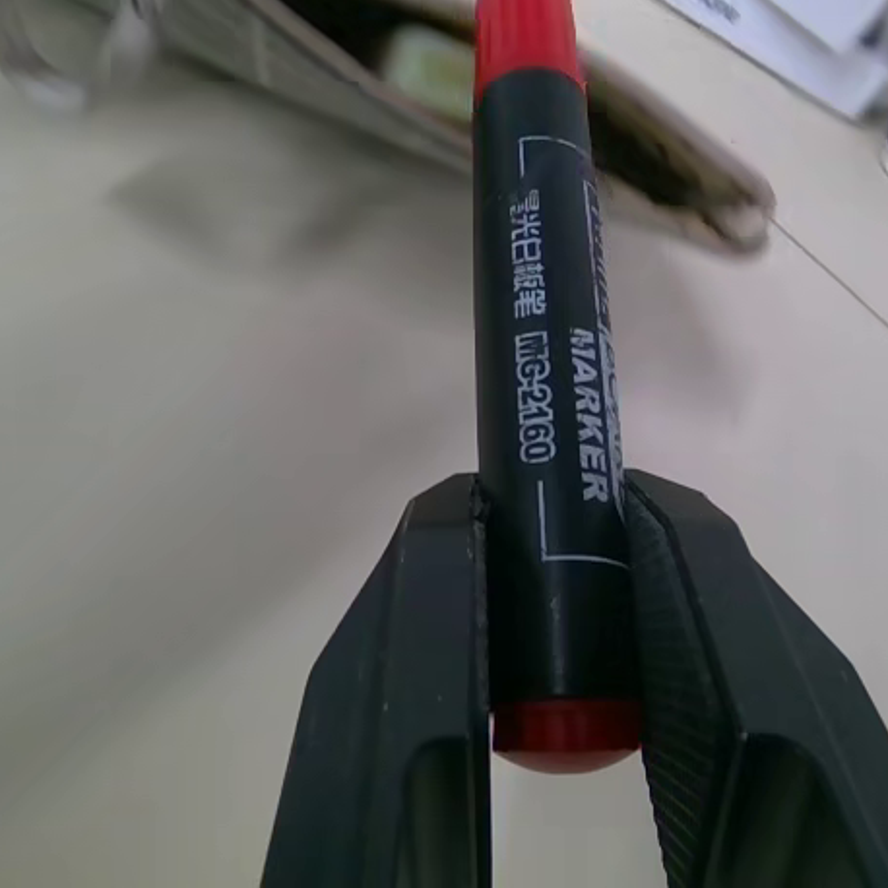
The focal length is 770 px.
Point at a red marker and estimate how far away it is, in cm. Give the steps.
Location: (541, 326)
Edges: (475, 368), (613, 360)
Size in the image = sqrt((613 - 475)^2 + (368 - 360)^2) = 138 px
Real size: about 1.7 cm
Depth = focal length * real size / size in the image = 770 * 1.7 / 138 = 9.5 cm
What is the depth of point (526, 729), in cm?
7.7
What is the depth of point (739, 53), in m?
0.368
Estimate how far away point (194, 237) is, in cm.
19.8
